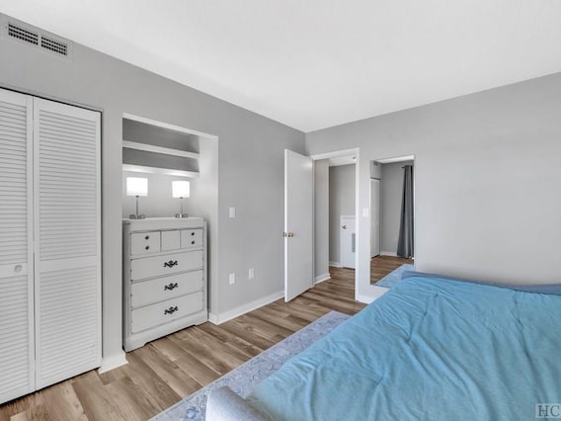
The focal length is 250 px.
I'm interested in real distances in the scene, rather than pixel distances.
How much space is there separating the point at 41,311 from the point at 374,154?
3.52 meters

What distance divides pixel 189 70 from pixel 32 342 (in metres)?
2.34

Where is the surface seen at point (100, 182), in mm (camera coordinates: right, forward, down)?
(-1398, 1959, -219)

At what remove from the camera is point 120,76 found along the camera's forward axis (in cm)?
207

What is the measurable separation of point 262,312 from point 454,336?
214 centimetres

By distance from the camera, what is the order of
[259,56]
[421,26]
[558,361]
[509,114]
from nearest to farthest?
1. [558,361]
2. [421,26]
3. [259,56]
4. [509,114]

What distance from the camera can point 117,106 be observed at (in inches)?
80.9

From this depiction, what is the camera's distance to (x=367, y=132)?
329 centimetres

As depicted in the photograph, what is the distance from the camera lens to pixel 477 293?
6.40 feet

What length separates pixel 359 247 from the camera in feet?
10.9

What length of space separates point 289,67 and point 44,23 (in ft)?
5.62

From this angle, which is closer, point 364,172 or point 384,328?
point 384,328

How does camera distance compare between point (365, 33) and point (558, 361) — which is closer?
point (558, 361)

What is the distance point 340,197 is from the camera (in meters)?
4.87

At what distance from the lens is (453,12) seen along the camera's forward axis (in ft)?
4.95

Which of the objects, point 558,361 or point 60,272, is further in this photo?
point 60,272

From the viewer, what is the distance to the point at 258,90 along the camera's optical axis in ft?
8.51

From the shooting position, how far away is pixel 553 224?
219 cm

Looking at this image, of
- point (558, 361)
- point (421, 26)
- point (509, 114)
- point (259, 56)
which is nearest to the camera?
point (558, 361)

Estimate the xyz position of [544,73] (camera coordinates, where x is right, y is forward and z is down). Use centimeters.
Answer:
(237, 219, -123)

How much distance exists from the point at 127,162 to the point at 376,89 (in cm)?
263

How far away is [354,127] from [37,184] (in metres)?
3.32

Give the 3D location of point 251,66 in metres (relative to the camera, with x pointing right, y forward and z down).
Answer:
(-0.25, 2.15, -1.24)
